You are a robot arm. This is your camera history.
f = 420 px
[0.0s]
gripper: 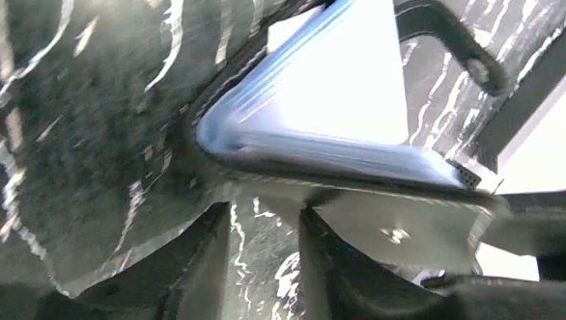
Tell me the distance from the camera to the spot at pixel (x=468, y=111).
I'd say 0.326m.

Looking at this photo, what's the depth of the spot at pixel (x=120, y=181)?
0.112m.

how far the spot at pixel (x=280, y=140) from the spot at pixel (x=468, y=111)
I get 0.257m.

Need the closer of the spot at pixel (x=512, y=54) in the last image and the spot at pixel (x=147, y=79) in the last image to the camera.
The spot at pixel (x=147, y=79) in the last image is closer to the camera.

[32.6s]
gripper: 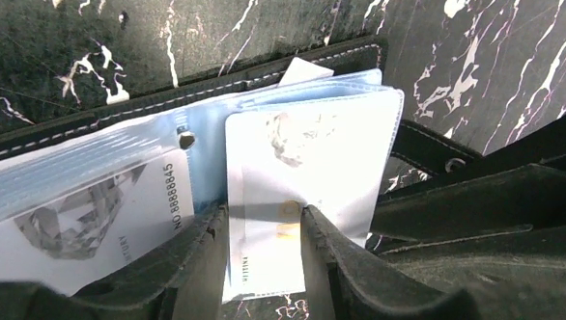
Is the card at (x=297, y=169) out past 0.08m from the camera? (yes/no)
Yes

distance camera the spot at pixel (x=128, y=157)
Estimated at 0.101m.

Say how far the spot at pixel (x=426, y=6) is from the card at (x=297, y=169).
They're about 0.080m apart.

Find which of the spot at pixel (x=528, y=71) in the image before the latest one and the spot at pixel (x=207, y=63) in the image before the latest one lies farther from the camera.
The spot at pixel (x=528, y=71) in the image before the latest one, it's more distant.

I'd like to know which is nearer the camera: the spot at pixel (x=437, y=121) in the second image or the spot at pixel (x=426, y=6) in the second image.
The spot at pixel (x=426, y=6) in the second image is in front.

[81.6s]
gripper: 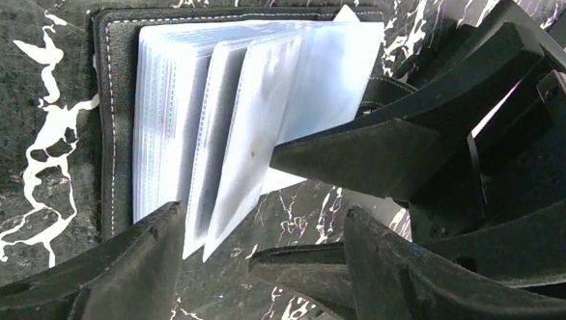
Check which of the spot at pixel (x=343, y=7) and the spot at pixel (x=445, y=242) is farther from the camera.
The spot at pixel (x=343, y=7) is more distant.

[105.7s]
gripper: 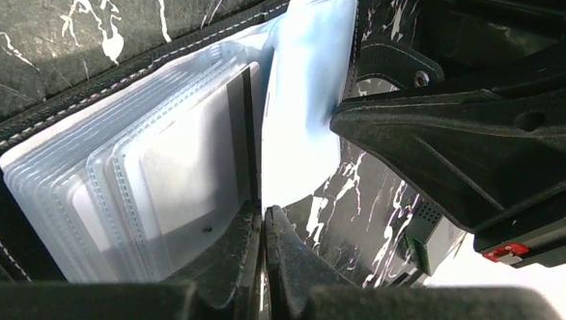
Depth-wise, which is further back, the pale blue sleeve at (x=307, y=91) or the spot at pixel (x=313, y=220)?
It's the spot at pixel (x=313, y=220).

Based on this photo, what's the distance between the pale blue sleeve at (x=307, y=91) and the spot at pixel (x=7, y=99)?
Around 0.111m, point to point.

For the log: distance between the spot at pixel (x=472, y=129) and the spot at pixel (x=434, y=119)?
Roughly 0.015m.

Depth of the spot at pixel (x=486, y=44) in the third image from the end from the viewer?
Approximately 0.197m.

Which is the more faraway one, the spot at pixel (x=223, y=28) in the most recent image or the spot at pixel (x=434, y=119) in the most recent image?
Probably the spot at pixel (x=434, y=119) in the most recent image.

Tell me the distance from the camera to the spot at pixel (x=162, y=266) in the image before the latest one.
Depth: 0.116m.

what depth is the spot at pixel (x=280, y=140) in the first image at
The spot at pixel (x=280, y=140) in the first image sits about 0.116m away.

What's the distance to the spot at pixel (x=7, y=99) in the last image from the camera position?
Around 0.092m.

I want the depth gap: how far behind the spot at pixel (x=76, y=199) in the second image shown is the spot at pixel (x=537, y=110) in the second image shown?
The spot at pixel (x=537, y=110) in the second image shown is farther by 0.187m.

